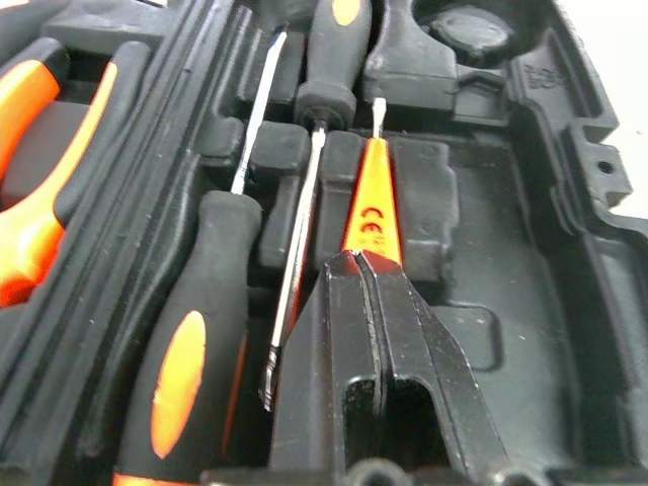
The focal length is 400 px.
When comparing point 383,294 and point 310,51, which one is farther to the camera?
point 310,51

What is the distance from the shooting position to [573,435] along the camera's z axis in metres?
0.102

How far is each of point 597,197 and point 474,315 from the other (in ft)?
0.161

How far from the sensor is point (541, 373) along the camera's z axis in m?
0.111

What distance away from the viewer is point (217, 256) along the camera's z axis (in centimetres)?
10.7

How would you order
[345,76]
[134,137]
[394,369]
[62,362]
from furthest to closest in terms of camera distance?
[345,76]
[134,137]
[62,362]
[394,369]

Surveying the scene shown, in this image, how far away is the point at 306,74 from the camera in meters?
0.157

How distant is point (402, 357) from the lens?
6.8 cm

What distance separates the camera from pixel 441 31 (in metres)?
0.170

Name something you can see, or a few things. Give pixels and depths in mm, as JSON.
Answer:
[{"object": "black case", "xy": [505, 295], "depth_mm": 123}]

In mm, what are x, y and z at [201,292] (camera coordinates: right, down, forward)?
(-30, 12, 101)

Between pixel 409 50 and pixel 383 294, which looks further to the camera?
pixel 409 50

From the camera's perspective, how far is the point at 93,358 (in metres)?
0.089

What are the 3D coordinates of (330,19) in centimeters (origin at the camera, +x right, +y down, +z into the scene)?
(0.3, -9.0, 16.0)

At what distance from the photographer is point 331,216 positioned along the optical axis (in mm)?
119

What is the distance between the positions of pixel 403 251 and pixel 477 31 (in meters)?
0.119

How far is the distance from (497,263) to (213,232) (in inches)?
3.47

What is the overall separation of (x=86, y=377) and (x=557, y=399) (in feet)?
0.385
